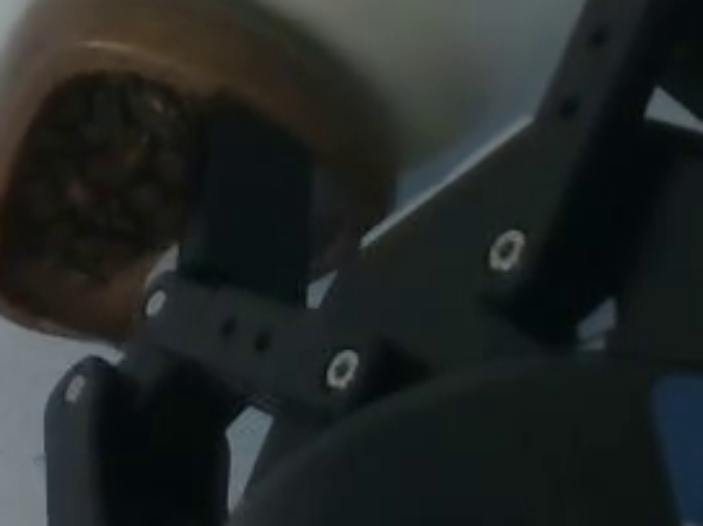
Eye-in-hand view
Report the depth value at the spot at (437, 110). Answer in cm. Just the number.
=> 29.7
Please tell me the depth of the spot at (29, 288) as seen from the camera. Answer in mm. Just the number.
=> 296
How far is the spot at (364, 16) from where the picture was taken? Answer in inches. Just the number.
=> 11.0
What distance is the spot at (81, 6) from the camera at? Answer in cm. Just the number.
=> 26.6
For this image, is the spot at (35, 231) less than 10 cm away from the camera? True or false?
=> false
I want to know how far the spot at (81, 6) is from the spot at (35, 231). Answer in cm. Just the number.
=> 4.6
